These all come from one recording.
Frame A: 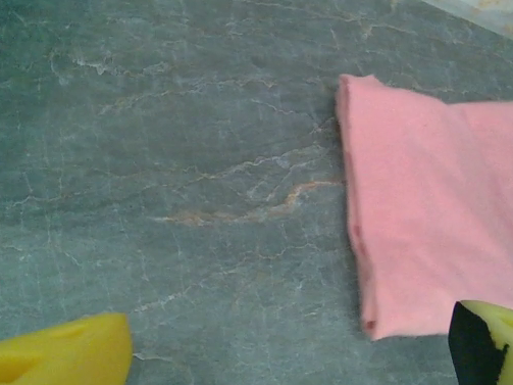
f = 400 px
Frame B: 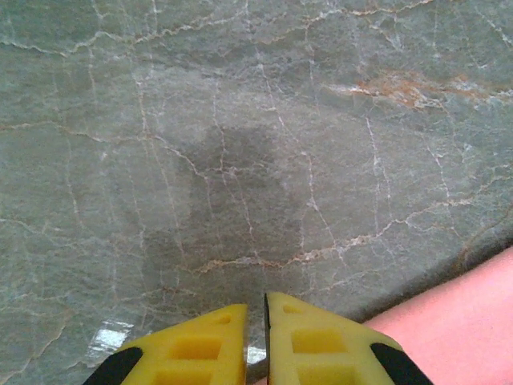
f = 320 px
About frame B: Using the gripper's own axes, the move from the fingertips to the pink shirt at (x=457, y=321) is 6.8 cm to the right, 1.4 cm down and 0.9 cm forward.
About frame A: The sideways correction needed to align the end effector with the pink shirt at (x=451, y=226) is 12.5 cm to the right.
